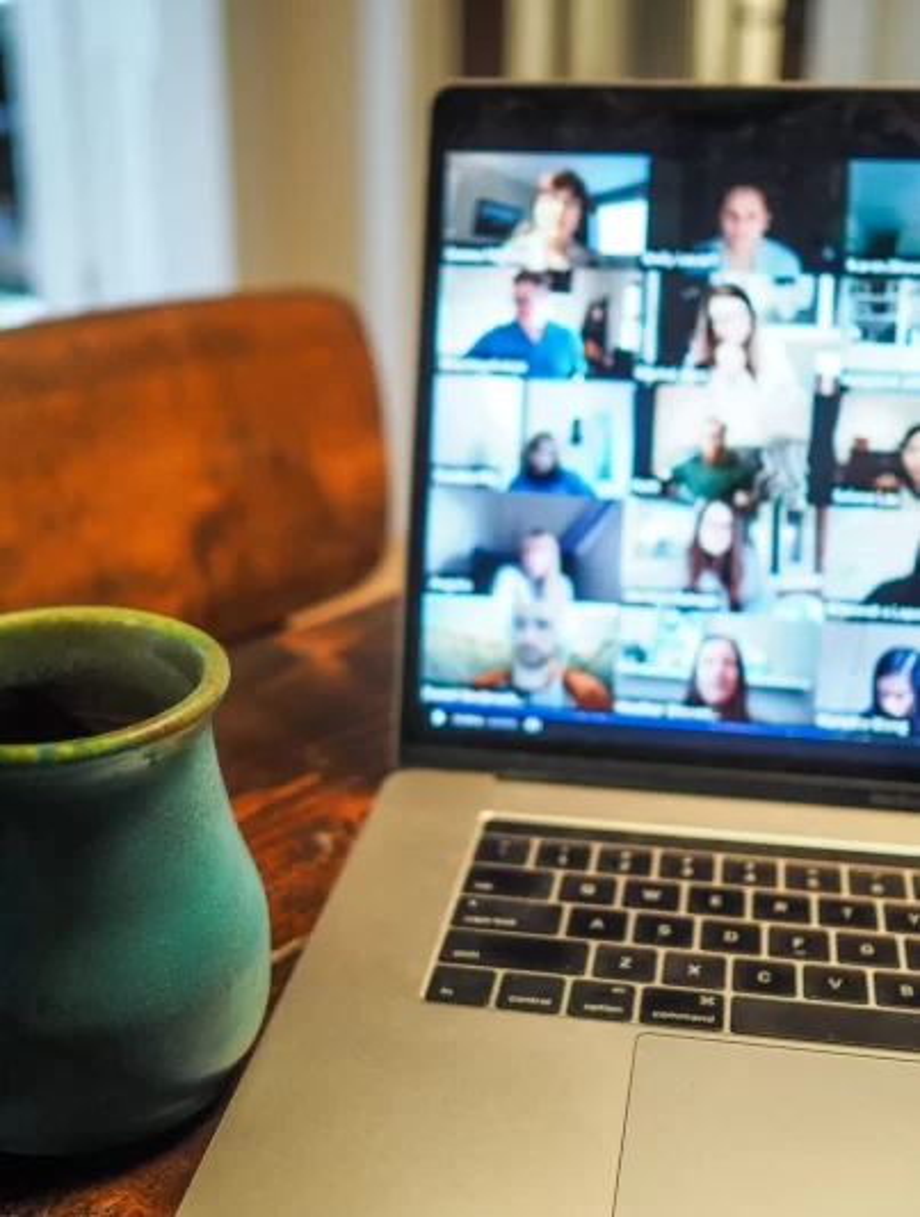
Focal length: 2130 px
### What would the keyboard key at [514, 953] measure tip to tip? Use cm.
I make the keyboard key at [514, 953] about 4.1 centimetres.

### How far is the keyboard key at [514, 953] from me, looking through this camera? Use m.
I'd say 0.615 metres.

